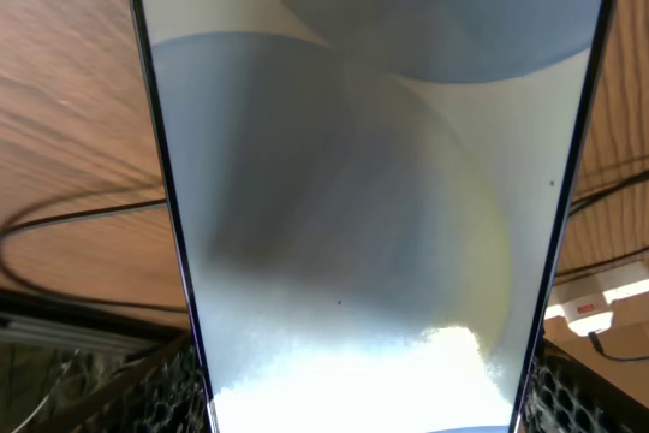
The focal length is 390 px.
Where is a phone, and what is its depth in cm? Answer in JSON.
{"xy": [371, 120], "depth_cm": 6.6}
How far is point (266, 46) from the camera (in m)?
0.06
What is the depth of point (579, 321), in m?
0.45
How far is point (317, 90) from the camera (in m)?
0.06
